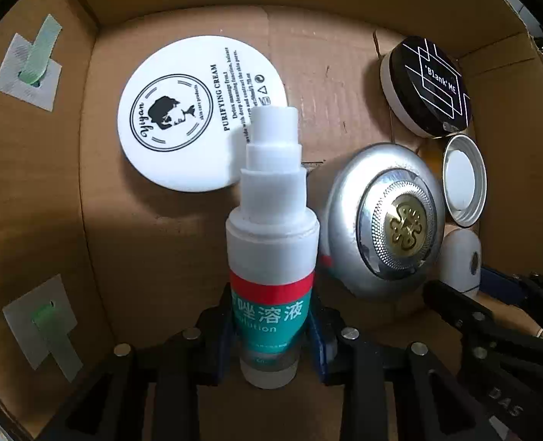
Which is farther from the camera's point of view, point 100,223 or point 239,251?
point 100,223

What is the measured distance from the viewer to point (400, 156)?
0.082 meters

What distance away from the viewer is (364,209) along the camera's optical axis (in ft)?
0.262

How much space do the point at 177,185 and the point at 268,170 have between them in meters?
0.033

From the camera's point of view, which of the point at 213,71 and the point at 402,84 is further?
the point at 402,84

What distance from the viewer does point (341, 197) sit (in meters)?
0.080

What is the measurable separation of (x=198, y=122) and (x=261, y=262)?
5.2 centimetres

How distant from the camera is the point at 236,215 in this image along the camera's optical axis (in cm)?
7.4

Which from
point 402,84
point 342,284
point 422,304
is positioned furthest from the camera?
point 422,304

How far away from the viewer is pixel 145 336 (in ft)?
0.379

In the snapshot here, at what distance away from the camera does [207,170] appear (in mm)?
77

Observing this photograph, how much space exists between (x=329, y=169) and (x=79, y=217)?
5.23 inches

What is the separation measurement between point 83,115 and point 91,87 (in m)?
0.020

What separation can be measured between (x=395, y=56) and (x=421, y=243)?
0.377ft

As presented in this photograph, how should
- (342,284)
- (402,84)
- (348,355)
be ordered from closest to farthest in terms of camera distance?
(348,355)
(342,284)
(402,84)

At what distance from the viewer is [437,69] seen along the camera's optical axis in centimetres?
10.4

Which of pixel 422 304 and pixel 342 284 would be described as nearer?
pixel 342 284

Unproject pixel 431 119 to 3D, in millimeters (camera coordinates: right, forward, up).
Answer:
(100, 111, 64)

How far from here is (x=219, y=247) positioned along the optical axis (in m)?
0.120

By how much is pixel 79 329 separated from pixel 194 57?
140mm

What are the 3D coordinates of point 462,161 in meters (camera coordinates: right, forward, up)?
(0.129, 0.116, 0.041)

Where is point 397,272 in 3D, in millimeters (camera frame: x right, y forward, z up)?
(53, 86, -22)

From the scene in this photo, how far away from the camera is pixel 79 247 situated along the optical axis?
97 mm
